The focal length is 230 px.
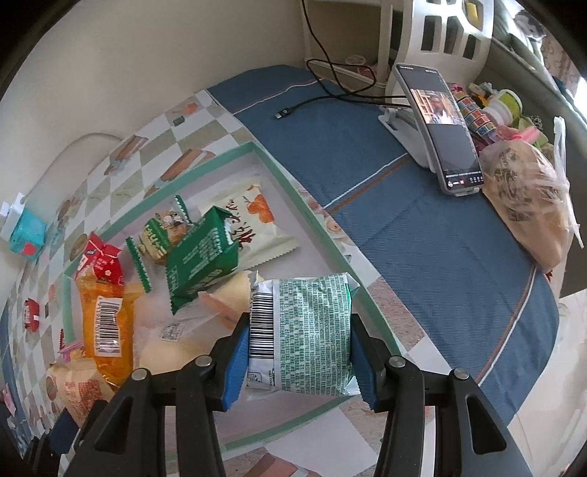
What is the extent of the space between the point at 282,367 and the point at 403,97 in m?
0.34

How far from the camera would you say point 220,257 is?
0.438ft

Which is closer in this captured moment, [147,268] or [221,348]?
[221,348]

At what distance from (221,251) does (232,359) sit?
0.07 metres

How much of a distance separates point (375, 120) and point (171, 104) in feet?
1.22

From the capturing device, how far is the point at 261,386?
0.10 m

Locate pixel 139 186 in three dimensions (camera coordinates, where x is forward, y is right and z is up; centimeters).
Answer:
(23.7, -21.0, 9.7)

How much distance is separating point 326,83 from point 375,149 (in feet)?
0.63

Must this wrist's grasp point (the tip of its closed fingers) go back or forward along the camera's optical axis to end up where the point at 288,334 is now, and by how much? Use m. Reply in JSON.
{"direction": "back", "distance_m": 0.028}

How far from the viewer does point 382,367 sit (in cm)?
7.0

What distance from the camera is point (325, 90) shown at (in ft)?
0.94

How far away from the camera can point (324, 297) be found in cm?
10.8

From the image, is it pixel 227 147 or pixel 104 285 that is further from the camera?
pixel 227 147

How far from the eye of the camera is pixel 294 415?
0.13 metres

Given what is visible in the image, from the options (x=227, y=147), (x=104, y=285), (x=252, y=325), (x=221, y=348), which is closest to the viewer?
(x=221, y=348)

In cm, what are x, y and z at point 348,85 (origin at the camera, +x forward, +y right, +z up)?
(29.4, 8.7, 29.5)

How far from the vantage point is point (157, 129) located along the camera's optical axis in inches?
11.30

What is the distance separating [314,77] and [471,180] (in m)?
0.32

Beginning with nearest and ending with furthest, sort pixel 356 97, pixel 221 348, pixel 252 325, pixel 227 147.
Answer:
pixel 221 348, pixel 252 325, pixel 227 147, pixel 356 97

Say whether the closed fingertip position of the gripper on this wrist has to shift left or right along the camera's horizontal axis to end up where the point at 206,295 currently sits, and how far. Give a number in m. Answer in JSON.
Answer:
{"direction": "left", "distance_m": 0.057}

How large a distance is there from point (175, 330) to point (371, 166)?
0.23m

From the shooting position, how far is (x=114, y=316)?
0.13 meters

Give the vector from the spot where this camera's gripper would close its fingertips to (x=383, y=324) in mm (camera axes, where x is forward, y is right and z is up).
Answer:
(1, 53, -5)

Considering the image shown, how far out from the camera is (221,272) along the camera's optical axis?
0.15 m

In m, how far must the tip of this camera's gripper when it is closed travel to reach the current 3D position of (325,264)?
0.06

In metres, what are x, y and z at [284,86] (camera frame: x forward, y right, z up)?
(0.301, -0.021, 0.292)
